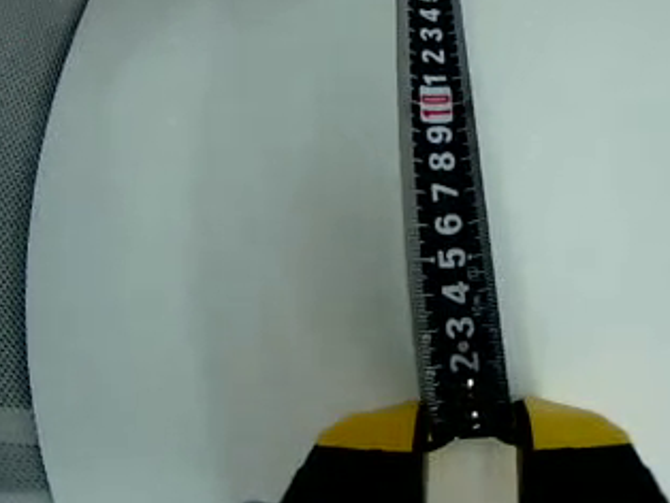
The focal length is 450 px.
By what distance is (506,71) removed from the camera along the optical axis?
0.469 ft

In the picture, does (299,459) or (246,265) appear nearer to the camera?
(299,459)

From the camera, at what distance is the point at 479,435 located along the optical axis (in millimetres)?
106

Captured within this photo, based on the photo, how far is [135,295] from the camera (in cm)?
17.7

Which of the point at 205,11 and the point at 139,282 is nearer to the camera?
the point at 139,282

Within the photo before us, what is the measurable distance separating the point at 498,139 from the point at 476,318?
2.47 inches

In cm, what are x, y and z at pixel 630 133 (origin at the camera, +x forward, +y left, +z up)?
(12.3, -9.8, 3.9)

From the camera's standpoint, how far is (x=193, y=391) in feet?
0.52

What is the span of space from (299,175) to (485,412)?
0.10 m

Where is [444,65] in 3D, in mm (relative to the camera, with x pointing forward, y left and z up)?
(133, -33, 60)

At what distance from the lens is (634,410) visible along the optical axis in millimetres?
108

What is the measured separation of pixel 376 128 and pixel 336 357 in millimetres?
79

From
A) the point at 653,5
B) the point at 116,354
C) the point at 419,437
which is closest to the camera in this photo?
the point at 419,437

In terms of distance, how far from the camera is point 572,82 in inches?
5.28

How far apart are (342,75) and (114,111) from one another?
12.9cm

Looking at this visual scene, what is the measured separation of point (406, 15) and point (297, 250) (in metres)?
0.09

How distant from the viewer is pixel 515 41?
14.5cm

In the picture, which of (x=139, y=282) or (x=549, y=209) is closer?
(x=549, y=209)

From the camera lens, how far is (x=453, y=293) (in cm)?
11.7

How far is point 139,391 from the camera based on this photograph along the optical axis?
168 mm

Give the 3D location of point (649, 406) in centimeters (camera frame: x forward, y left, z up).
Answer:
(10.6, -8.9, -5.1)

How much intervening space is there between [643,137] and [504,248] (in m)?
0.06

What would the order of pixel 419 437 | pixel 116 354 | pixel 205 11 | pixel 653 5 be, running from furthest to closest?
pixel 205 11
pixel 116 354
pixel 653 5
pixel 419 437
